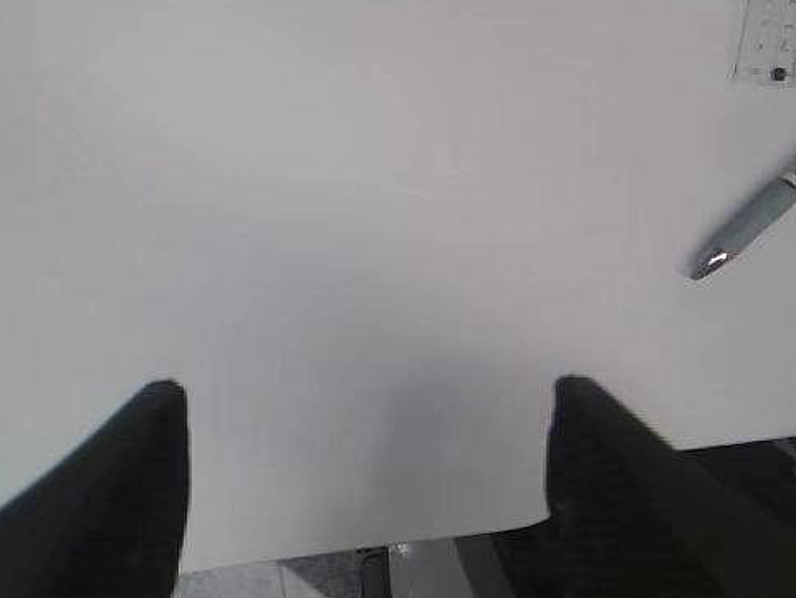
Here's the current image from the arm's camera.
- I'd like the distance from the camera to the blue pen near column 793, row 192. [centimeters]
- About 34.4 centimeters
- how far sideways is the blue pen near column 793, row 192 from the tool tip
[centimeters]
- Right: 18.0 centimeters
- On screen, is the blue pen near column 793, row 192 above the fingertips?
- Yes
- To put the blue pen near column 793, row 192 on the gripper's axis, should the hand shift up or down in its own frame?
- Down
